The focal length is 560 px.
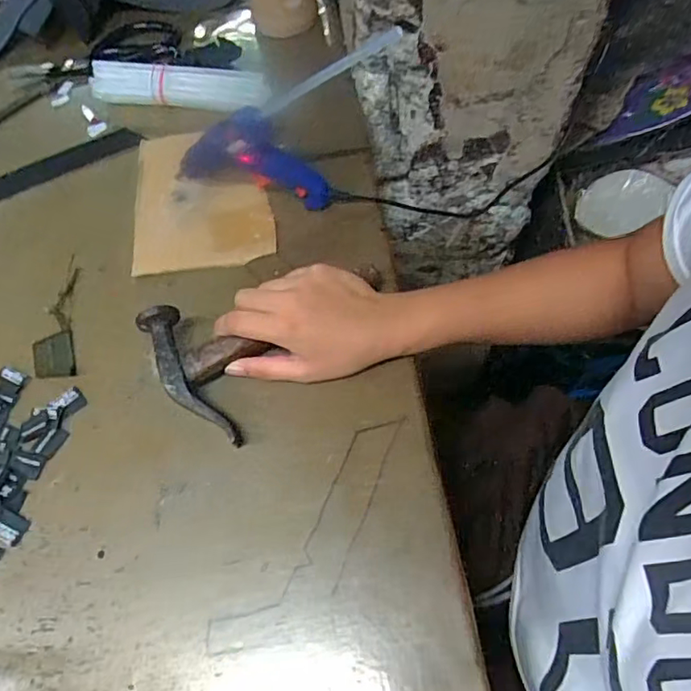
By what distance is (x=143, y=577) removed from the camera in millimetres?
375

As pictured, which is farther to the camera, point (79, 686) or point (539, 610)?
point (539, 610)

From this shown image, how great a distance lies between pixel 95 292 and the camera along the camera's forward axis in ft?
1.626

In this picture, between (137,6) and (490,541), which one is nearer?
(490,541)

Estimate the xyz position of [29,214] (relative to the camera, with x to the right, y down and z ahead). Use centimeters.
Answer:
(-30.6, -12.7, 53.7)

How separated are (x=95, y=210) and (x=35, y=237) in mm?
63

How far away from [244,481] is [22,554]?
159 millimetres

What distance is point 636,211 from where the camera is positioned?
2.462ft

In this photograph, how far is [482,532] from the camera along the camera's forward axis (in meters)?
0.499

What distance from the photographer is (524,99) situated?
1.768ft

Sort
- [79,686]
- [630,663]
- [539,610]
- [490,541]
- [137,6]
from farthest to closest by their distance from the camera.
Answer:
1. [137,6]
2. [490,541]
3. [539,610]
4. [79,686]
5. [630,663]

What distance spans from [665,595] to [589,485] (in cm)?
9.6

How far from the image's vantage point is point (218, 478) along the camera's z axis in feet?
1.336

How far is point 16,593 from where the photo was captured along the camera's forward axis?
0.376m

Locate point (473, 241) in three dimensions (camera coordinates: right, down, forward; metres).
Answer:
(0.169, -0.137, 0.729)

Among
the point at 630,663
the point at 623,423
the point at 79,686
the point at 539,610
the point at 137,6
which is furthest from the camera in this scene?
the point at 137,6

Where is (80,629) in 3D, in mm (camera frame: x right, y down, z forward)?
(-173, 185, 362)

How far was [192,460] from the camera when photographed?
0.416m

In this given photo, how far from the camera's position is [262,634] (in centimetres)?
35.4

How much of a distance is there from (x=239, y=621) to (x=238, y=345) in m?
0.190

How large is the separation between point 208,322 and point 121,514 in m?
0.164

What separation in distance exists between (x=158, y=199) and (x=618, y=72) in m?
0.619
